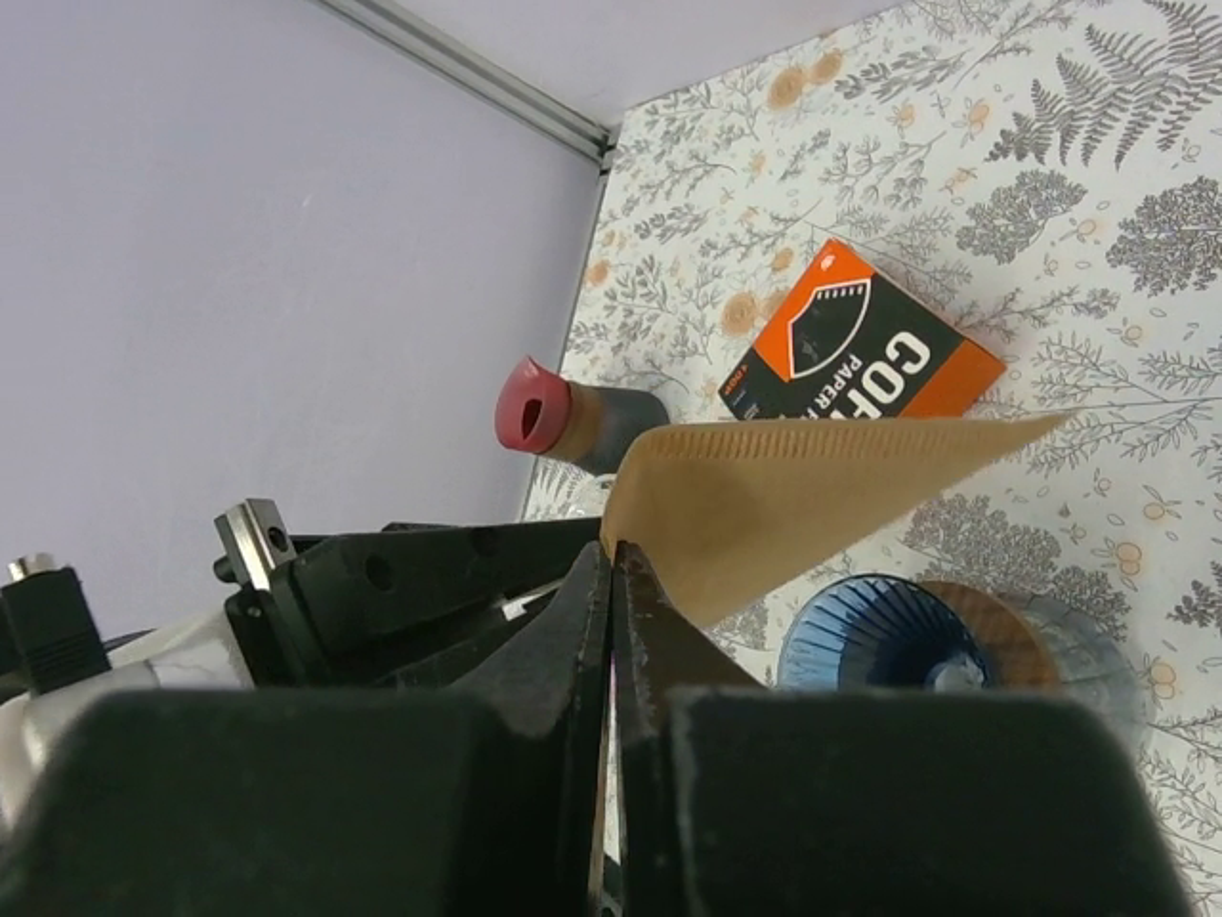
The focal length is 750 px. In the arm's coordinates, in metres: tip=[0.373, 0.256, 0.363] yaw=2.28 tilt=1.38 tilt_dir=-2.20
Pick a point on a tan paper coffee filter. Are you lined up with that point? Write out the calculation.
Tan paper coffee filter: pixel (736, 507)
Where the gripper would land if lowered straight down: (726, 589)
Error right in the image ≈ 0.015 m
Error up in the image ≈ 0.013 m
Image right, in the arm's axes = (cos(yaw), sin(yaw)) = (cos(2.28), sin(2.28)) = (-0.651, 0.759)
Image up, in the arm's axes = (-sin(yaw), cos(yaw)) = (-0.759, -0.651)
Move = error right * image right + error up * image up = 0.015 * (-0.651, 0.759) + 0.013 * (-0.759, -0.651) = (-0.020, 0.003) m
Goal = tip + move = (0.373, 0.256) + (-0.020, 0.003) = (0.353, 0.259) m
Length of the move = sqrt((-0.020)^2 + 0.003^2) = 0.02022 m
Lined up (within 0.02 m)? 0.02022 >= 0.02, so no
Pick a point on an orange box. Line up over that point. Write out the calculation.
Orange box: pixel (850, 348)
Where the gripper would land if lowered straight down: (726, 589)
Error right in the image ≈ -0.097 m (as if seen from straight overhead; perspective puts the point's pixel right of the landing spot)
Error up in the image ≈ 0.205 m
Image right, in the arm's axes = (cos(yaw), sin(yaw)) = (cos(2.28), sin(2.28)) = (-0.651, 0.759)
Image up, in the arm's axes = (-sin(yaw), cos(yaw)) = (-0.759, -0.651)
Move = error right * image right + error up * image up = -0.097 * (-0.651, 0.759) + 0.205 * (-0.759, -0.651) = (-0.092, -0.207) m
Goal = tip + move = (0.373, 0.256) + (-0.092, -0.207) = (0.281, 0.049) m
Length of the move = sqrt((-0.092)^2 + (-0.207)^2) = 0.227 m
Already lined up (within 0.02 m)? 0.227 >= 0.02, so no
